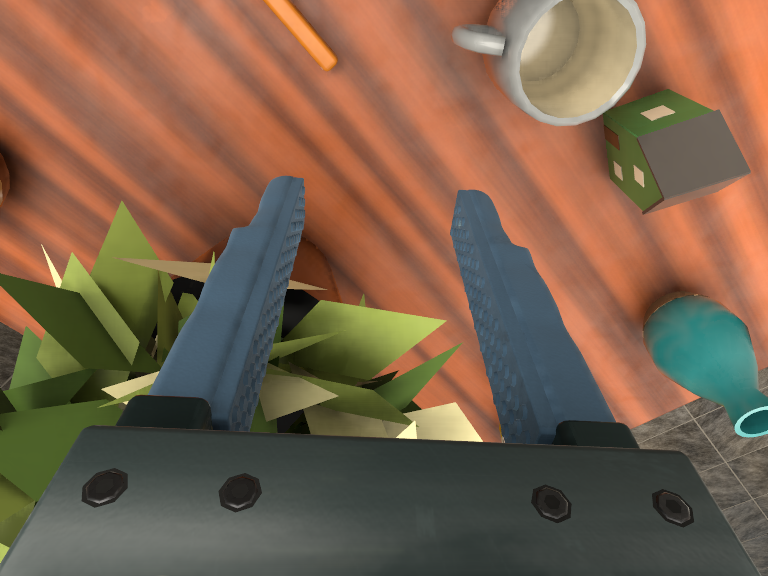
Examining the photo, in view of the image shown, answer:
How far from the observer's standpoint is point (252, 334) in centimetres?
9.4

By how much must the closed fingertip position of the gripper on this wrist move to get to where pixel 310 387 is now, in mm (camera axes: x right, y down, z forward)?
(-29, 69, 32)

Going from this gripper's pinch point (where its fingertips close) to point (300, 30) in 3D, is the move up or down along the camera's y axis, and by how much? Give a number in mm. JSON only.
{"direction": "up", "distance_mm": 151}

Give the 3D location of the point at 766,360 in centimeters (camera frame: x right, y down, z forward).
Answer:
(42.8, 8.1, 54.0)

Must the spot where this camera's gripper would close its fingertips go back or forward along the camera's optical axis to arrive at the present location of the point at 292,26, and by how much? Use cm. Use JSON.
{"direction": "forward", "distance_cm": 16.9}

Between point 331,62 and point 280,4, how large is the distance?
0.05 meters

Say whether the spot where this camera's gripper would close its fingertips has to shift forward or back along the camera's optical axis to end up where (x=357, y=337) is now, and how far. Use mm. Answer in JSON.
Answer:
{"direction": "forward", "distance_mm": 56}

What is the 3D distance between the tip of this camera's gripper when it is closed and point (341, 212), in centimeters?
26.9

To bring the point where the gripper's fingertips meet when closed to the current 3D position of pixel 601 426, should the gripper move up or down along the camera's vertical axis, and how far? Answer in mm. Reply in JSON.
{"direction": "down", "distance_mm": 51}

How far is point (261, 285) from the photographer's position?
0.353 ft

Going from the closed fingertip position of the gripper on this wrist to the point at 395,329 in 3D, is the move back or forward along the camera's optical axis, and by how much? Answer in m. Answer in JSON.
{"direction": "forward", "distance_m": 0.048}

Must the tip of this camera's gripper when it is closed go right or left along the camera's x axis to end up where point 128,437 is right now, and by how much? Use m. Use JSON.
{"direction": "left", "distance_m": 0.031}

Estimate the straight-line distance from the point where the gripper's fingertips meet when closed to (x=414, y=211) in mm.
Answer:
268

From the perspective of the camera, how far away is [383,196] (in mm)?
421

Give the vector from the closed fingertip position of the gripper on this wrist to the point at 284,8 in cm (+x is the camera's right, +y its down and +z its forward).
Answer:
(-6.6, -16.2, 16.3)

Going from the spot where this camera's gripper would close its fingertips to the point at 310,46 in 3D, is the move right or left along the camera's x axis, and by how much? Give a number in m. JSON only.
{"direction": "left", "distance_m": 0.051}

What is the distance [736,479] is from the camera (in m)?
2.30

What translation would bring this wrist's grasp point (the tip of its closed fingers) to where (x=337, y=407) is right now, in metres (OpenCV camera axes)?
(-0.021, 0.086, 0.069)

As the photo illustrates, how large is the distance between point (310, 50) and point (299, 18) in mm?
21
